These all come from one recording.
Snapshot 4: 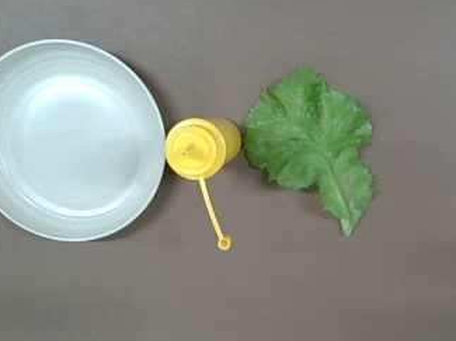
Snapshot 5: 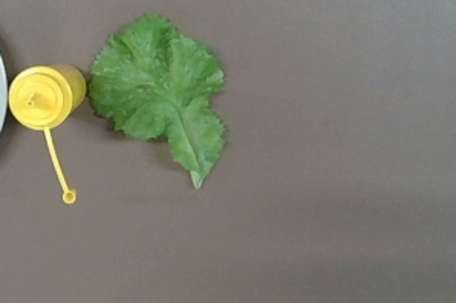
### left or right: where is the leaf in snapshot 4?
right

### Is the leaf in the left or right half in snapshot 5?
left

